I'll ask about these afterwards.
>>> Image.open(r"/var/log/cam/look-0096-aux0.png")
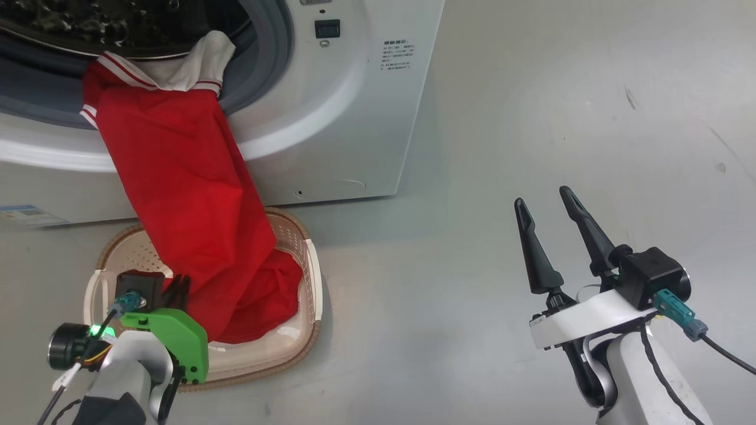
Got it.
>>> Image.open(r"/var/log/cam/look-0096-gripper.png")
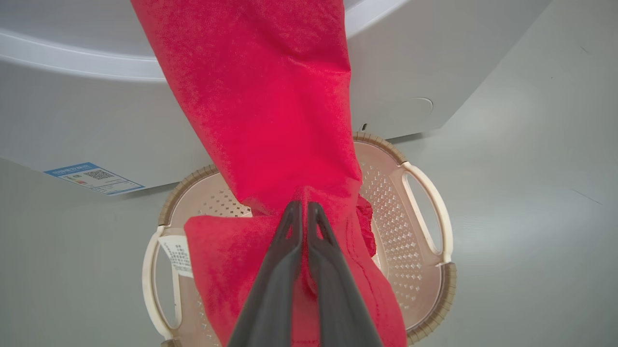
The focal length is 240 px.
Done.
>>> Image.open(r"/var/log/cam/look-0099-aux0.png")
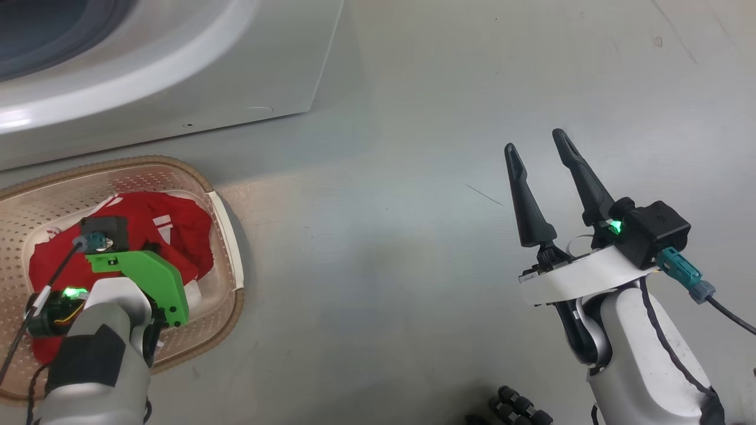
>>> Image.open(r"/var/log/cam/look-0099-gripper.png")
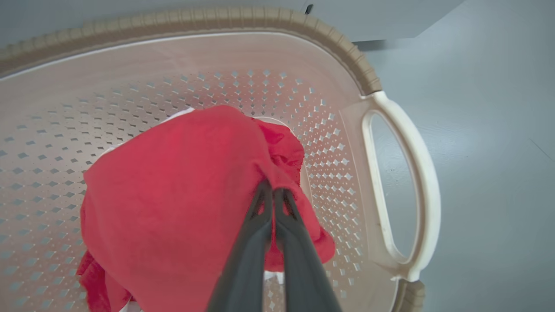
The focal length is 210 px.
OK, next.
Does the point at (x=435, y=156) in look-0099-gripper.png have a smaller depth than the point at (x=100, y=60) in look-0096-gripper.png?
No.

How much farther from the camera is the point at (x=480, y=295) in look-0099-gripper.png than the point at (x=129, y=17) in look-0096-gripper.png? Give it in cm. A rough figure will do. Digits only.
23

